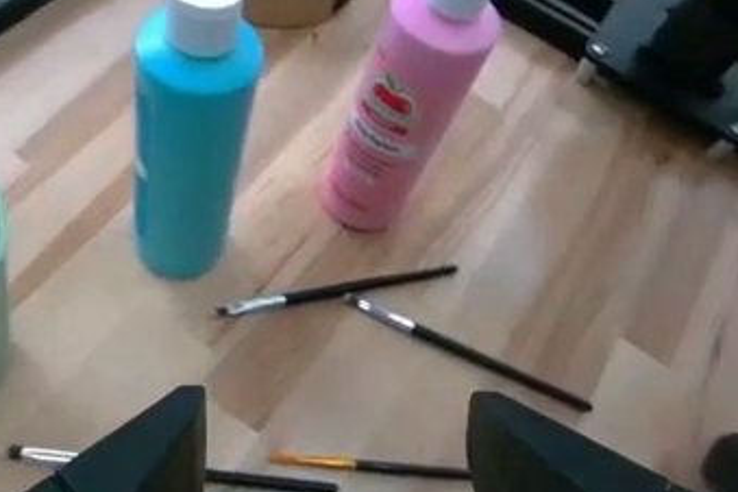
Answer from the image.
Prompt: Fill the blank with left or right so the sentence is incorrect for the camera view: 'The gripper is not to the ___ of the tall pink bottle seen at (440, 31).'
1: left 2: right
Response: 1

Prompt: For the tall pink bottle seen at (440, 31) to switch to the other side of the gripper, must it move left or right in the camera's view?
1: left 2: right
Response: 1

